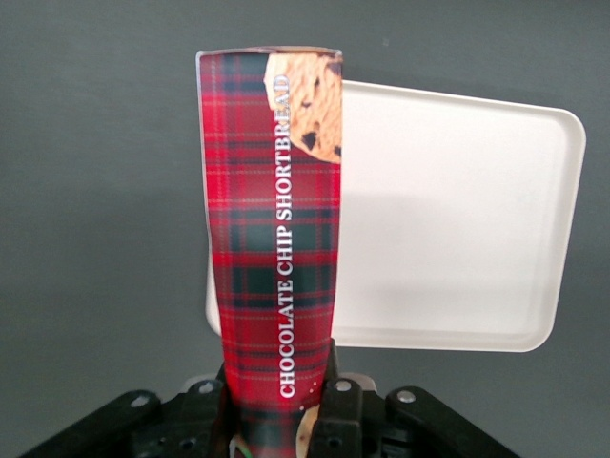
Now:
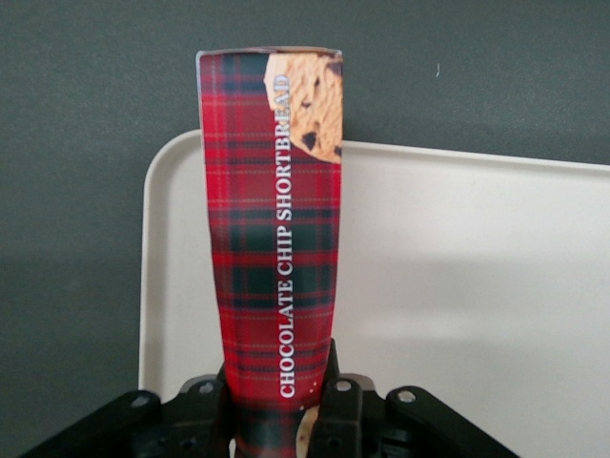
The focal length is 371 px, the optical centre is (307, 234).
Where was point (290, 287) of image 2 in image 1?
moved
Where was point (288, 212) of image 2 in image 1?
moved
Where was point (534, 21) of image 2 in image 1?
[445, 18]
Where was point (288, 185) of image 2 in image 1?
moved
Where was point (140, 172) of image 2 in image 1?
hidden
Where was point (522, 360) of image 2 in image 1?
[440, 218]
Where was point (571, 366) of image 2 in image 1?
[468, 223]
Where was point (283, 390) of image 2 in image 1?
moved
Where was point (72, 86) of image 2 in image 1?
[183, 46]
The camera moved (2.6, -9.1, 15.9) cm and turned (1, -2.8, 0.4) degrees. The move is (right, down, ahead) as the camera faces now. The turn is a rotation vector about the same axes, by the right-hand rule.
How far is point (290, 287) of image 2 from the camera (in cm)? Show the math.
In image 1: it moved, so can't triangulate
Estimated depth ≈ 10.5 cm
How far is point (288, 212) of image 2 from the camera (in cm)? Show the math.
In image 1: it moved, so can't triangulate
Estimated depth ≈ 10.0 cm
